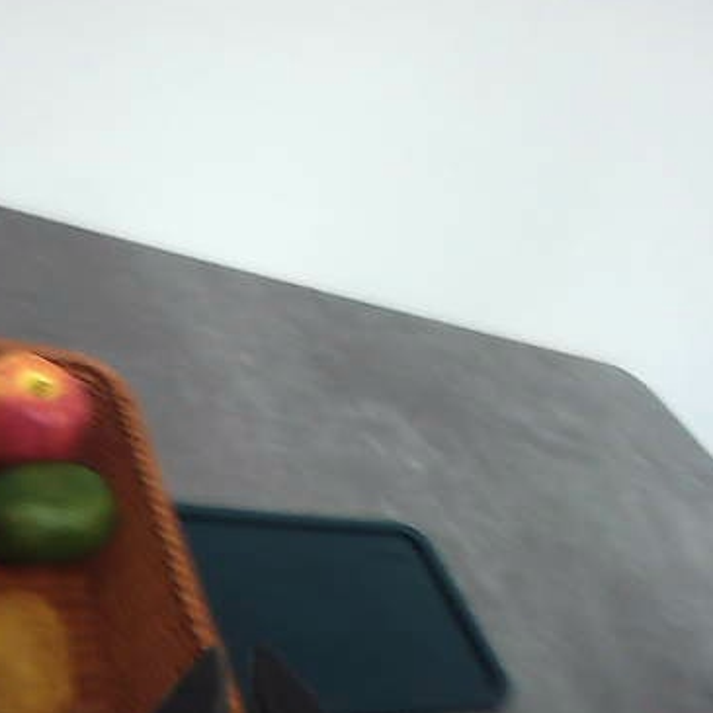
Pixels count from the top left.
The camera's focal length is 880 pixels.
Measured at the fingertips, my distance to the yellowish fruit is 28.5cm.
